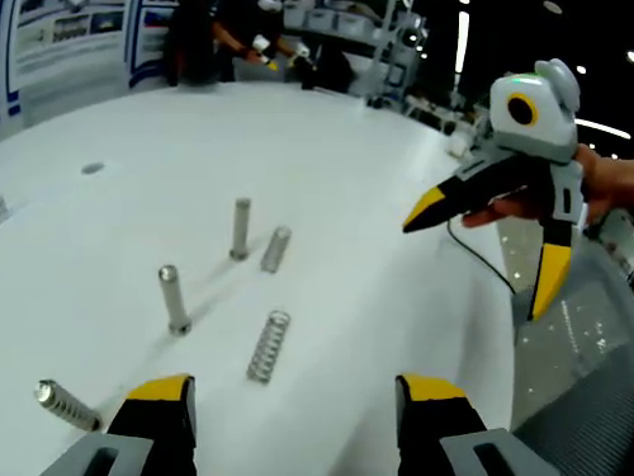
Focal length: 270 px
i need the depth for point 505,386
about 184 mm
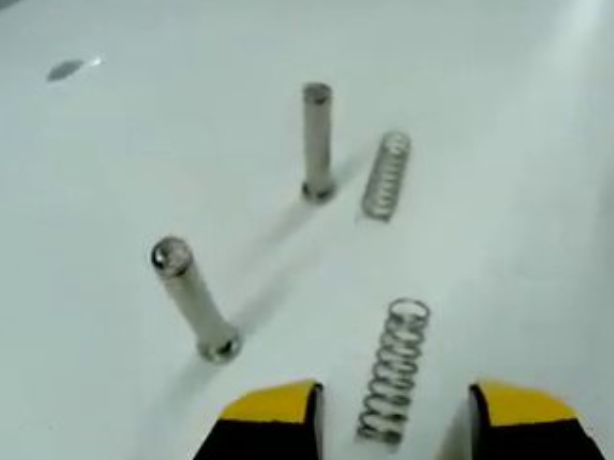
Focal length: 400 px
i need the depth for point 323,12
about 359 mm
